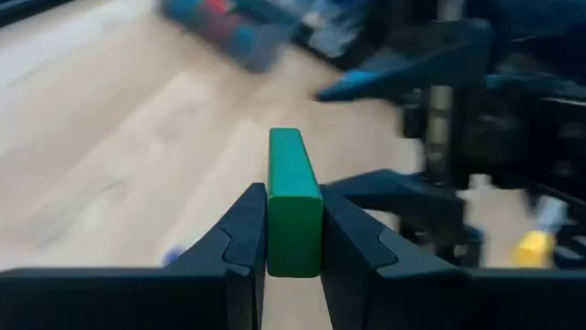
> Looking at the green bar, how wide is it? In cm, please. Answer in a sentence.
The green bar has a width of 1.4 cm.
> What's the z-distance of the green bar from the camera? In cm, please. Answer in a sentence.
Along the camera's viewing axis, the green bar is 8.4 cm out.
